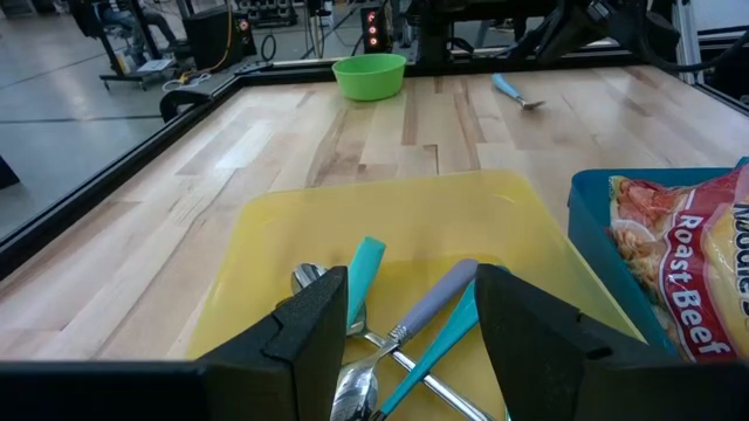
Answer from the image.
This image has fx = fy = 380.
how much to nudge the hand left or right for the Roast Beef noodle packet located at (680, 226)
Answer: right: 5.2 inches
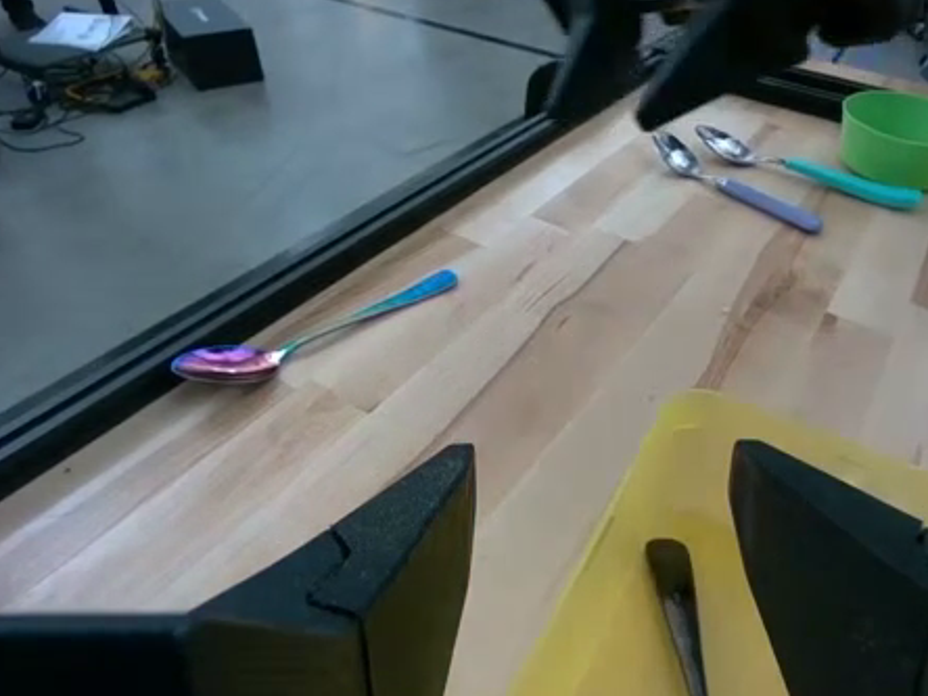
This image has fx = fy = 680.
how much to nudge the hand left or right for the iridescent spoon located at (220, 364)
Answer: left: 7.1 inches
